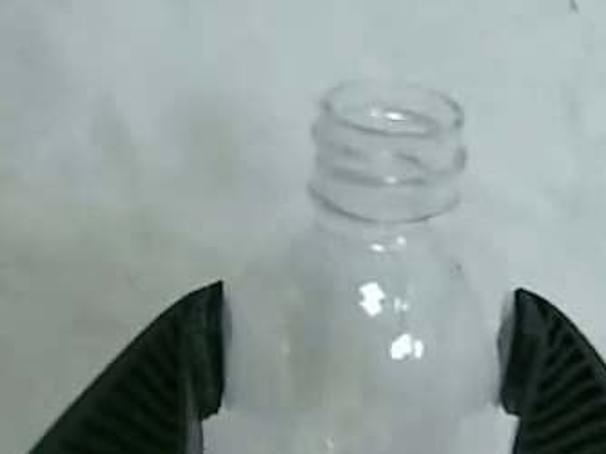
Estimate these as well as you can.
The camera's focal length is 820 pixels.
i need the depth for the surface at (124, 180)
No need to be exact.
around 0.19 m
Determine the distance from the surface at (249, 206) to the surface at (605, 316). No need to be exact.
around 0.08 m
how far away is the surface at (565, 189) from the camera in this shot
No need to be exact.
around 0.17 m
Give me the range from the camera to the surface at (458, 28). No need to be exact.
around 0.17 m
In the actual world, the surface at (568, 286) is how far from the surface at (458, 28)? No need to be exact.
around 0.06 m
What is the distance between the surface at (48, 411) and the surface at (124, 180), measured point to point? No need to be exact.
around 0.06 m
